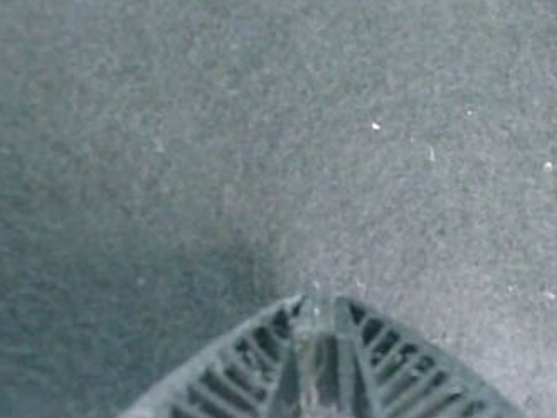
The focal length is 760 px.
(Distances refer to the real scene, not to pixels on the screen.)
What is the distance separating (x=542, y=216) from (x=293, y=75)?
54 millimetres

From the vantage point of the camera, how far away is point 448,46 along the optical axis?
0.141 metres

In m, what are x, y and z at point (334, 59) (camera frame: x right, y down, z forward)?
(0.010, -0.028, 0.141)

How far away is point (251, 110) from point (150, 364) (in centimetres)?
4.8

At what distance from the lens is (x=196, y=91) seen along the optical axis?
14.2cm

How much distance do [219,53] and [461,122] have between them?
47 mm

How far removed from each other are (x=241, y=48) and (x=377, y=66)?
2.5 cm

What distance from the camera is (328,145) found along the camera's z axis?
0.140m

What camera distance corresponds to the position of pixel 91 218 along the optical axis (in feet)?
0.460

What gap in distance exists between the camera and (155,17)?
14.3 centimetres

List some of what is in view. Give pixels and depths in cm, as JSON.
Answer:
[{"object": "black felt-like table cover", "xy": [505, 49], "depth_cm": 14.1}]

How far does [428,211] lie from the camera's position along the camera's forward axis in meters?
0.139

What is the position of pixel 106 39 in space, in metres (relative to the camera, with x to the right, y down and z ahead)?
(-0.030, -0.031, 0.143)

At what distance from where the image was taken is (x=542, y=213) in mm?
138

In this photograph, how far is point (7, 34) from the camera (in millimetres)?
143
